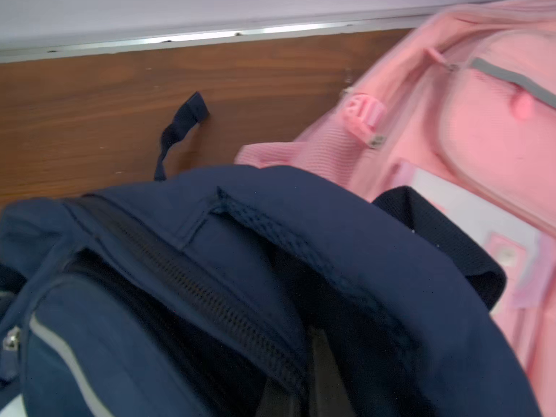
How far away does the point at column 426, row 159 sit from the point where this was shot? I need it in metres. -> Roughly 0.183 m.
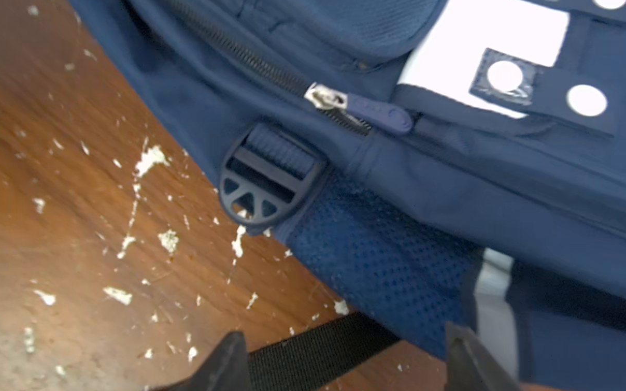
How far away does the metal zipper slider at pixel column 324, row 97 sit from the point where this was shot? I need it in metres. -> Roughly 0.142 m.
